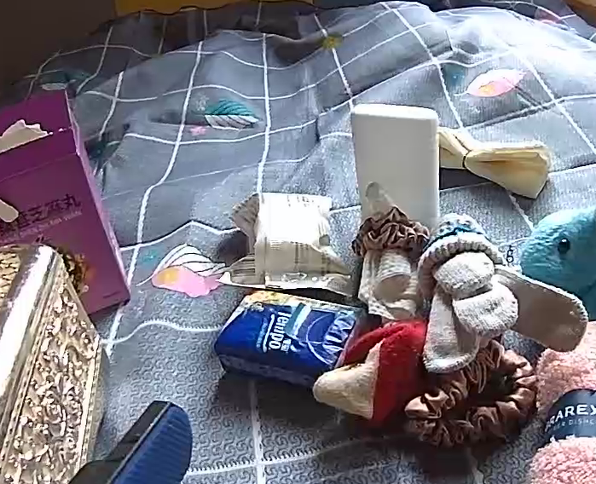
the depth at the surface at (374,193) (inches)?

13.9 inches

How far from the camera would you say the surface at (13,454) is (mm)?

173 millimeters

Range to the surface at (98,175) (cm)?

53.8 centimeters

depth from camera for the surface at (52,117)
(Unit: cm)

30.7 centimeters

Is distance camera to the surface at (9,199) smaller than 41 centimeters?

Yes

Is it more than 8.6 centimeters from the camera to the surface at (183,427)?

Yes

